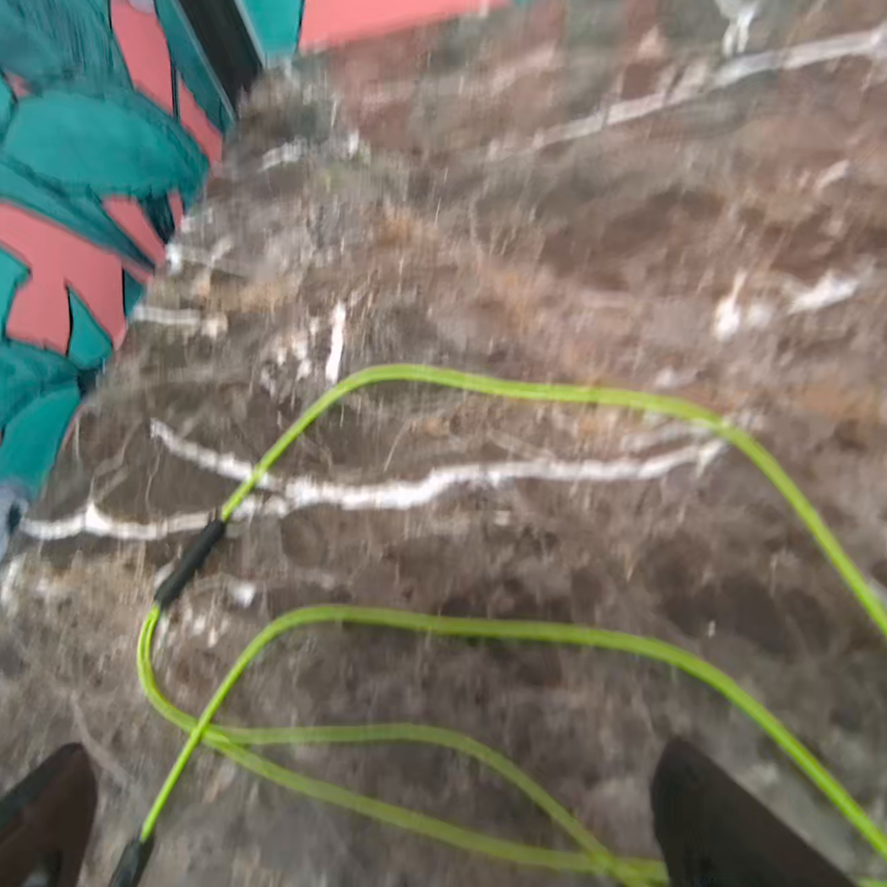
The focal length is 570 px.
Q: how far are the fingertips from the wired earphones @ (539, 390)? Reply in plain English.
From the fingertips, the distance to the wired earphones @ (539, 390) comes to 14.6 centimetres.
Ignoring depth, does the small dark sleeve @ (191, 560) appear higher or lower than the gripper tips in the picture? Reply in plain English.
In the picture, the small dark sleeve @ (191, 560) appears higher than the gripper tips.
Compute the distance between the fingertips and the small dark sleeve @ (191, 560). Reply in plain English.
Measured at the fingertips, my distance to the small dark sleeve @ (191, 560) is 14.2 centimetres.
